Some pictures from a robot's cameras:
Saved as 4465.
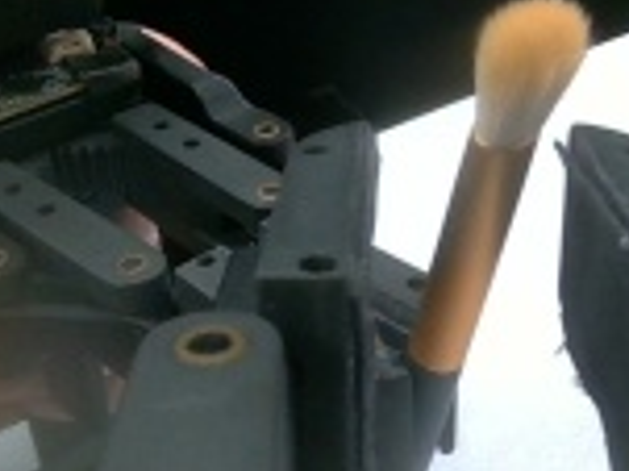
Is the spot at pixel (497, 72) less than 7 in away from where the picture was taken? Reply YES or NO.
YES
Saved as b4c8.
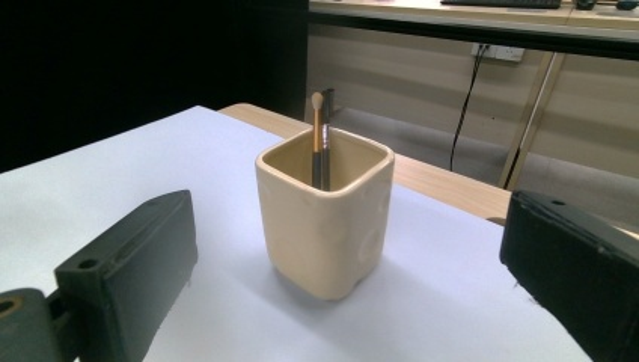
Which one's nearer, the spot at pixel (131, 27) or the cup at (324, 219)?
The cup at (324, 219), it seems.
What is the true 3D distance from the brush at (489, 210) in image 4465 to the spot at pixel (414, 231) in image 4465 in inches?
Estimated: 14.0 in.
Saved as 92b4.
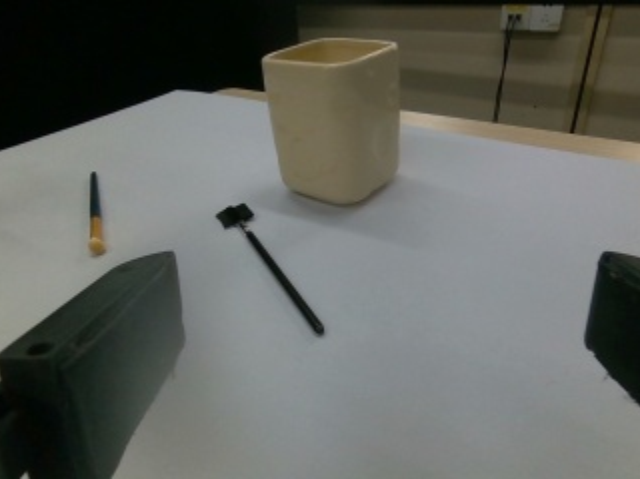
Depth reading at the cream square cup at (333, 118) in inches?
Depth: 11.7 in.
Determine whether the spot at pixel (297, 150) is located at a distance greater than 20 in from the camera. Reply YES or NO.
NO
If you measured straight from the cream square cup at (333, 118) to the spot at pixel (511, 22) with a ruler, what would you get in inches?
That's roughly 50.8 in.
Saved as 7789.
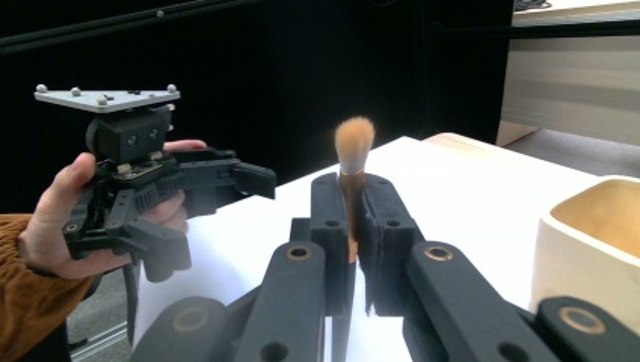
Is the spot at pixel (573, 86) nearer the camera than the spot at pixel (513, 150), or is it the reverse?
The spot at pixel (573, 86) is closer.
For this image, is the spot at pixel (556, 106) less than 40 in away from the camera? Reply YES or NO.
NO
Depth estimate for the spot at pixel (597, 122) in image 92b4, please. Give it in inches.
Estimated at 51.9 in.
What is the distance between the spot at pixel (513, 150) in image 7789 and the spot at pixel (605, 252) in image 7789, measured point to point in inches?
Just about 73.2 in.
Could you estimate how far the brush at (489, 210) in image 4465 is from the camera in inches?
Looks like 3.5 in.
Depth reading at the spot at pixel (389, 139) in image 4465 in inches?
Depth: 20.9 in.
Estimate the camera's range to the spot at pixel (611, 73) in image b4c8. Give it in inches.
That's 41.8 in.
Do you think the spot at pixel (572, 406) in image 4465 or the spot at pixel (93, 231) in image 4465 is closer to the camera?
The spot at pixel (93, 231) in image 4465, it seems.
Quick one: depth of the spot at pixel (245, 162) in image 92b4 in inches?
About 17.2 in from the camera.
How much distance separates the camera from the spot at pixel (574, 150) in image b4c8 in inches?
Approximately 47.7 in.
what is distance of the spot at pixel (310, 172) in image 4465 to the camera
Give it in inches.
Somewhere near 3.8 in.
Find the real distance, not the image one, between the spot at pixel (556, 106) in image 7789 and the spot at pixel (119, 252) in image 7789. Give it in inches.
65.7 in or so.
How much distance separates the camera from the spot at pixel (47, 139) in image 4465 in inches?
7.1 in from the camera.
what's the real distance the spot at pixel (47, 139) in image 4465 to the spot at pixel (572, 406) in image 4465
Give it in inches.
Around 8.6 in, point to point.
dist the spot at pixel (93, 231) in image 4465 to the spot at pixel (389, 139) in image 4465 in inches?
About 15.7 in, straight-line.
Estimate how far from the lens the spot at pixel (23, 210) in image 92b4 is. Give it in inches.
About 15.7 in from the camera.
